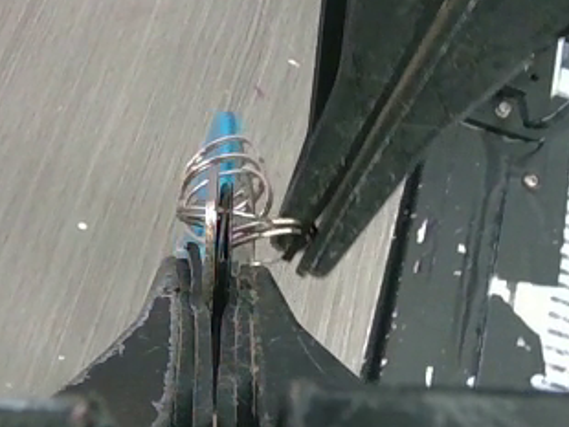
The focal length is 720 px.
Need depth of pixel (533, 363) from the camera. Approx. 465 millimeters
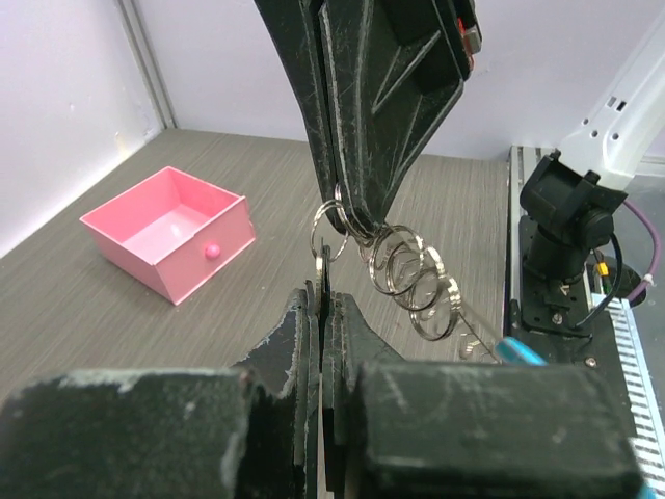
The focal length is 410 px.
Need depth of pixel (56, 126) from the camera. Approx. 673 millimeters
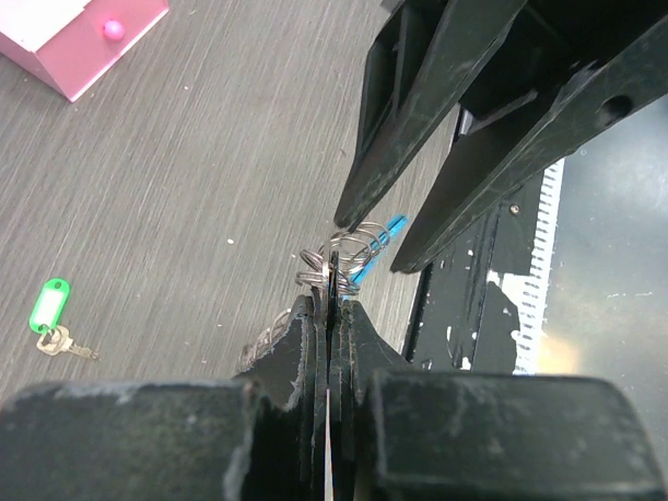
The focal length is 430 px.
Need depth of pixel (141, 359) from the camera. Approx. 377 millimeters
